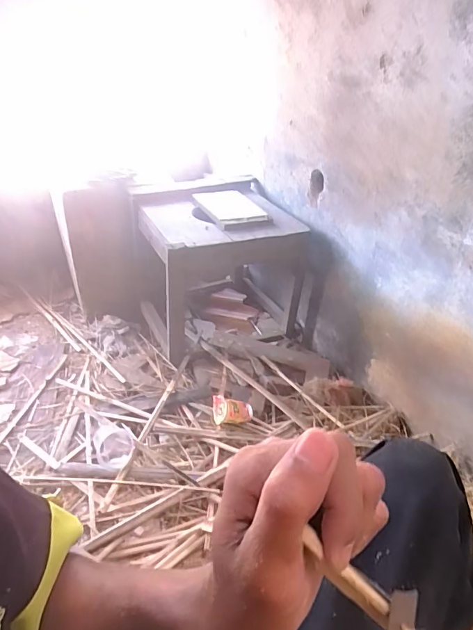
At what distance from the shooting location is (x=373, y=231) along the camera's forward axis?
1056 millimetres

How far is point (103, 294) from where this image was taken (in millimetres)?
1664

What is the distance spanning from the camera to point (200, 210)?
4.390 feet

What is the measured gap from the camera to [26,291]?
176.2 centimetres

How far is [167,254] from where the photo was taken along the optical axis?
1164mm

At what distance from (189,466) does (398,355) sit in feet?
2.00

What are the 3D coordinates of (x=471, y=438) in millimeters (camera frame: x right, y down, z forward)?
(537, 282, 945)

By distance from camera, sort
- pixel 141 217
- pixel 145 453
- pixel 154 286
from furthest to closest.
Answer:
pixel 154 286 → pixel 141 217 → pixel 145 453

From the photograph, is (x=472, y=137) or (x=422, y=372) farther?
(x=422, y=372)

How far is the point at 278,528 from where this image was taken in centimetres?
14.6

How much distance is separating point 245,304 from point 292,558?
4.867 feet

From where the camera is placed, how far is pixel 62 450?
3.364 feet

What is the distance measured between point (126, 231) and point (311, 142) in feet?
2.32

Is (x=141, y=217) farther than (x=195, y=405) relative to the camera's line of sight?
Yes

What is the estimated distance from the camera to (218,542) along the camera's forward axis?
0.17 metres

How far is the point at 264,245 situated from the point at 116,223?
60.3 centimetres

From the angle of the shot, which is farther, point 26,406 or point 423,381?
point 26,406

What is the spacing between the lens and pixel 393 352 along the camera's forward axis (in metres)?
1.12

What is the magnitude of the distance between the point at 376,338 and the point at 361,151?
498 mm

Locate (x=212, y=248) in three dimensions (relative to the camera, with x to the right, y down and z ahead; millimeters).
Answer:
(-66, -181, 1131)

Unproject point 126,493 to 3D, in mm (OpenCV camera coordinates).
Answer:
(-247, 402, 932)

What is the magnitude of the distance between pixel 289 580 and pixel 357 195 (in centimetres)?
105.7

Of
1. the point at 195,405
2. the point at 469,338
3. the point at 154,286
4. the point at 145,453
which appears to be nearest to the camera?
the point at 469,338
